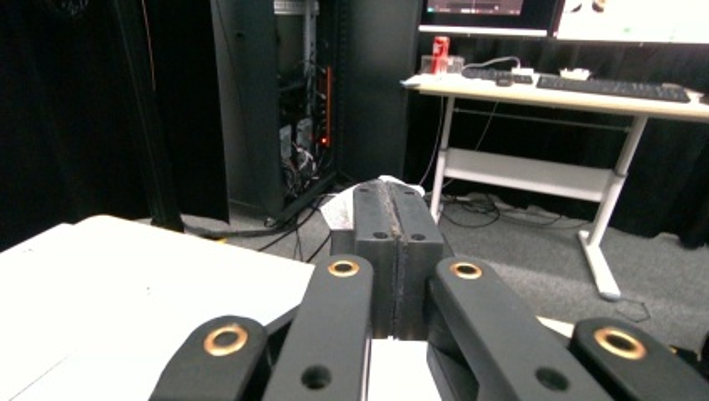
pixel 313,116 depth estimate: 2.024 metres.
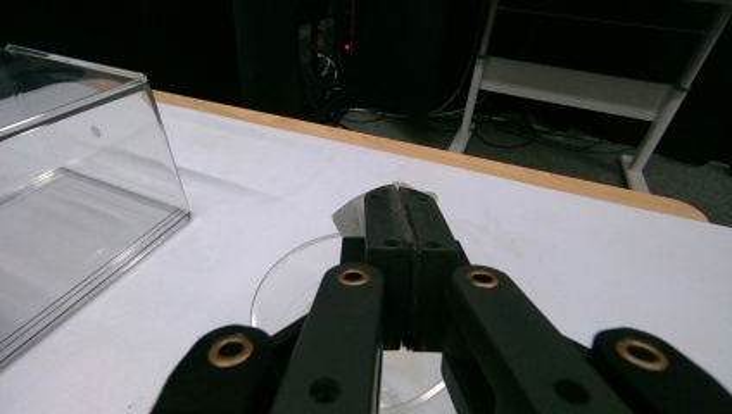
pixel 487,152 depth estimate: 1.747 metres.
